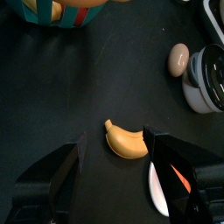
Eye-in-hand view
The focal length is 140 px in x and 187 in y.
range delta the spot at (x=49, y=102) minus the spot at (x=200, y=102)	-7.5 cm
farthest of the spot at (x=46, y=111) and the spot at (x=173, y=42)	The spot at (x=173, y=42)
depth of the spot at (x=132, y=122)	24.7 cm
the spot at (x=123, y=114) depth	24.1 cm
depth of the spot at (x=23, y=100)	18.8 cm
